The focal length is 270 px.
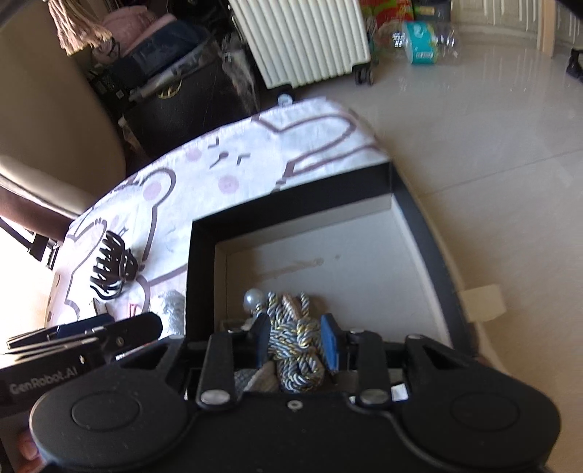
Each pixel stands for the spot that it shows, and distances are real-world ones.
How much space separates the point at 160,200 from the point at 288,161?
230 mm

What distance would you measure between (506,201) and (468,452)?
0.564m

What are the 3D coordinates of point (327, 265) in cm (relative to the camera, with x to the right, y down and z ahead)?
(3.0, 1.2, 26.4)

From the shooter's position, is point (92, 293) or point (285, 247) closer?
point (285, 247)

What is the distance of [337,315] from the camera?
0.776ft

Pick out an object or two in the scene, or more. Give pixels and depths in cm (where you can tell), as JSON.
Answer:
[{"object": "box", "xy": [419, 218], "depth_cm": 19.6}, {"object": "beige chair", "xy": [44, 146]}, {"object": "silver-gold braided cord", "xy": [297, 349]}, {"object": "pearl bead", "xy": [252, 298], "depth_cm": 22.9}]

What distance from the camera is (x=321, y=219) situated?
27.6 cm

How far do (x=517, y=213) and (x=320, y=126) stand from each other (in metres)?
0.415

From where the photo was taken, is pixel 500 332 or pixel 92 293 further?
pixel 92 293

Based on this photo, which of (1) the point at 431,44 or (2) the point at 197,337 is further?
(1) the point at 431,44

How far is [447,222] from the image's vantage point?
0.439 metres

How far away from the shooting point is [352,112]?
418 mm

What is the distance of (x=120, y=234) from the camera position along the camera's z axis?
0.407m

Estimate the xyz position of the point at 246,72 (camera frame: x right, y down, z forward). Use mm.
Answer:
(-151, -530, 663)

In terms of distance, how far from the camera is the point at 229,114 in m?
0.716

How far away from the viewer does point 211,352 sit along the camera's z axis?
0.254 ft

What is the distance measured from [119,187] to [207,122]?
35.5 cm

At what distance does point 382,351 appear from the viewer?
0.078m
